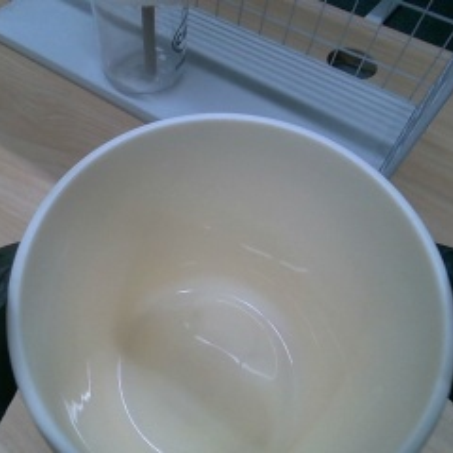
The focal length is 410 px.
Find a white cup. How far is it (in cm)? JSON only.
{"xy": [233, 325], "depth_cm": 12.4}
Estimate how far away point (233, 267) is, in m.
0.13
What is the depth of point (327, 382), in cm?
9.7
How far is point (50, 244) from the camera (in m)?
0.08
